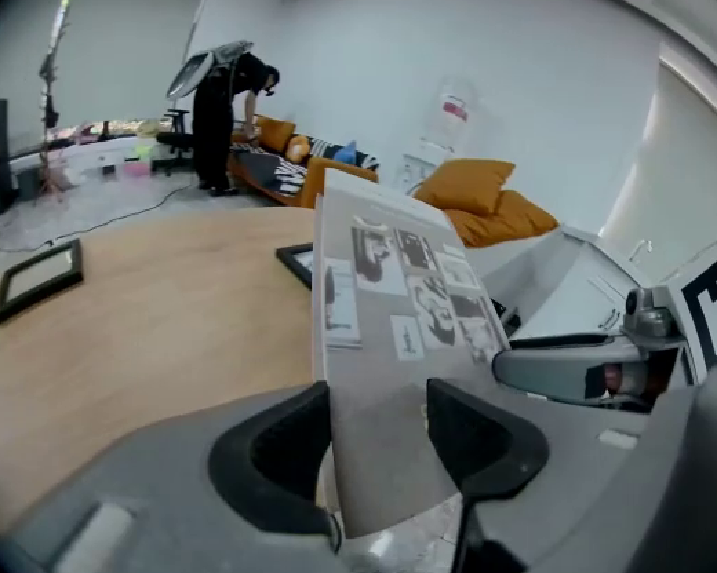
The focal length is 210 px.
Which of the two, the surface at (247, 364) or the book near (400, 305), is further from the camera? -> the surface at (247, 364)
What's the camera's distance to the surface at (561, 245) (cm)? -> about 63.2 cm
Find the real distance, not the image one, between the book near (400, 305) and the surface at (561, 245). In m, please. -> about 0.984 m
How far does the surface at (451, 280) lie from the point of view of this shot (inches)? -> about 5.6 in
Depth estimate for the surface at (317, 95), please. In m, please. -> about 1.720 m
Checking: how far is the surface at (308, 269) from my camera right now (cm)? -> about 33.1 cm
